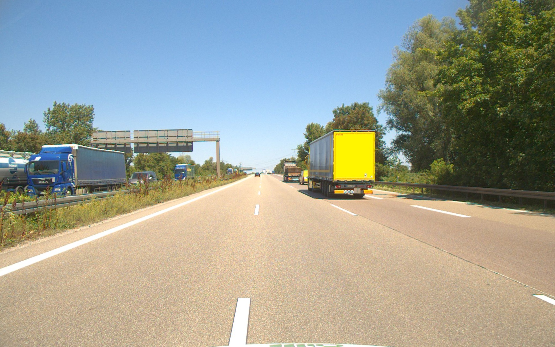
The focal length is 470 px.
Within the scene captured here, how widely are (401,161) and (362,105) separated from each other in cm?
2081

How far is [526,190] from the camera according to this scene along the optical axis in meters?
21.5

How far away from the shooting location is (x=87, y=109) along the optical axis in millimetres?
77201

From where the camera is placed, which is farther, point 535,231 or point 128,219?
point 128,219

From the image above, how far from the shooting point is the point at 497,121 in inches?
1043

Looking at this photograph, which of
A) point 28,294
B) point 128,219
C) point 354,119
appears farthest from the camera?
point 354,119

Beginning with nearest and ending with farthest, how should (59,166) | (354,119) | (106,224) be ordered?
(106,224)
(59,166)
(354,119)

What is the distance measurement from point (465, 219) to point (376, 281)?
10224 millimetres

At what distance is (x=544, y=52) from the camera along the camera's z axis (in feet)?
73.5

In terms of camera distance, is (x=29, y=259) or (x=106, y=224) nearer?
(x=29, y=259)

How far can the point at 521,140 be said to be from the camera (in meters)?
25.1

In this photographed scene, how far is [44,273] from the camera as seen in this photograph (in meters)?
7.43

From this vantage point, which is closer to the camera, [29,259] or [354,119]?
[29,259]

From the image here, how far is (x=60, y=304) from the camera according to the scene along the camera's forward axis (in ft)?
18.3

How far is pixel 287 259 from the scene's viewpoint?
8359 mm

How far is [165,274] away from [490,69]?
24952mm

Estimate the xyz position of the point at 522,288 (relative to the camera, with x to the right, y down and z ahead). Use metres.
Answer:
(3.24, 1.51, 6.30)

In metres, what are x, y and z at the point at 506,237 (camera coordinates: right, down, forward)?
(5.42, 1.55, 11.27)

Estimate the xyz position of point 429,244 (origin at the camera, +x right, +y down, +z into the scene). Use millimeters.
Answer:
(3255, 1544, 10288)

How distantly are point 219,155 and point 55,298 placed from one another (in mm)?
69765

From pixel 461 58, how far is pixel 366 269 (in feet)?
73.8

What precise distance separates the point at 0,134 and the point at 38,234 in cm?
4799

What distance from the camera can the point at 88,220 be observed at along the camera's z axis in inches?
613
